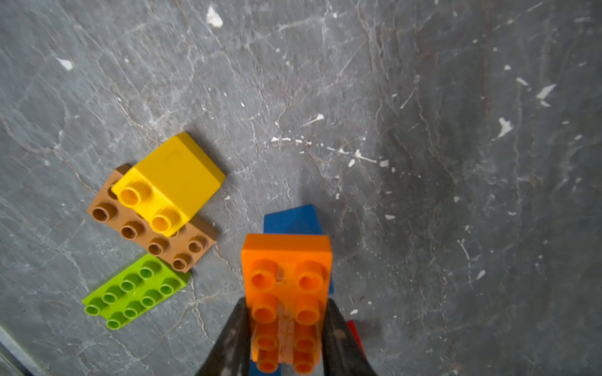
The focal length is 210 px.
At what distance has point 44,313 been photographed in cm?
15.2

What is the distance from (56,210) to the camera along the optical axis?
12.3cm

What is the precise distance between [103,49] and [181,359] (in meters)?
0.21

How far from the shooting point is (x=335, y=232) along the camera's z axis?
0.14 meters

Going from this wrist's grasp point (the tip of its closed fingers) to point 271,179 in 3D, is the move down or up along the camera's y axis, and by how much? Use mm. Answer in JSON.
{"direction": "up", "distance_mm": 56}

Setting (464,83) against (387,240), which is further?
(387,240)

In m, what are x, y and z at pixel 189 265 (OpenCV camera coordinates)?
(-0.063, 0.045, 0.133)

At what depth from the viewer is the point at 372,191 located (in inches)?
5.17

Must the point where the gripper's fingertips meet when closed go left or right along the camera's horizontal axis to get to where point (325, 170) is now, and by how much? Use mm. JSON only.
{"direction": "right", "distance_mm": 21}

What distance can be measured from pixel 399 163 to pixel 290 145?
0.07m

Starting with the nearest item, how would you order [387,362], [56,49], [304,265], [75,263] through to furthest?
[304,265] → [56,49] → [75,263] → [387,362]

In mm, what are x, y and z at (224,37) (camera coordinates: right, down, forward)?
(-30, -65, 97)

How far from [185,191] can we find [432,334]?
0.766 feet

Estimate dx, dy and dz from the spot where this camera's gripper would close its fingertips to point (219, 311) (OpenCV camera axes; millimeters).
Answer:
(-54, 37, 67)

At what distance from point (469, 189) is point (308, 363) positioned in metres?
0.14

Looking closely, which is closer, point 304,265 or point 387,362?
point 304,265

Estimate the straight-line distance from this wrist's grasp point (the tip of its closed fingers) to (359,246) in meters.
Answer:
0.07

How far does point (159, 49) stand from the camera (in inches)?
3.83

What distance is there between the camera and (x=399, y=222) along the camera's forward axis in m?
0.14

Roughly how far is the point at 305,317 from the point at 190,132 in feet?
0.32

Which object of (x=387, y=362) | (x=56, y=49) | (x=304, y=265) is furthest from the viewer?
(x=387, y=362)

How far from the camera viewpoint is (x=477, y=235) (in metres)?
0.15

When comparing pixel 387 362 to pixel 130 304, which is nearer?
pixel 130 304

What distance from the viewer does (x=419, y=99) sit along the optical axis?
113 mm

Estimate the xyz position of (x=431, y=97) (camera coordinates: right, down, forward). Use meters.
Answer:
(0.076, -0.045, 0.113)

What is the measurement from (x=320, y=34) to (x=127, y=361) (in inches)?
10.36

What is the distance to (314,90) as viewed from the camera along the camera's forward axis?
108 millimetres
